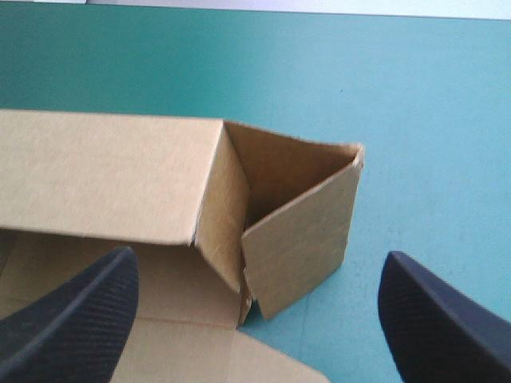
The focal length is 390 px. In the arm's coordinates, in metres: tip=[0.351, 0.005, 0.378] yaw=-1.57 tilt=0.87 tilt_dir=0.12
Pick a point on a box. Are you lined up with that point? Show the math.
Box: pixel (231, 211)
Going straight down, the gripper lands at: (293, 355)
Offset right in the image ≈ -0.045 m
Offset up in the image ≈ 0.102 m
Image right, in the arm's axes = (cos(yaw), sin(yaw)) = (cos(-1.57), sin(-1.57)) = (0.001, -1.000)
Image up, in the arm's axes = (-sin(yaw), cos(yaw)) = (1.000, 0.001)
Move = offset right × image right + offset up × image up = -0.045 × (0.001, -1.000) + 0.102 × (1.000, 0.001) = (0.102, 0.045) m
Goal = tip + move = (0.351, 0.005) + (0.102, 0.045) = (0.453, 0.050) m
Length of the move = √(0.102² + 0.045²) = 0.111 m
Lined up (within 0.02 m)? 0.111 ≥ 0.02, so no
